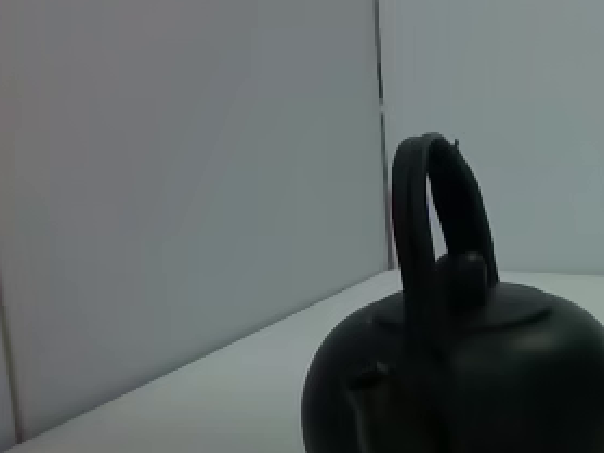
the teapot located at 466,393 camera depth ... 46.9cm
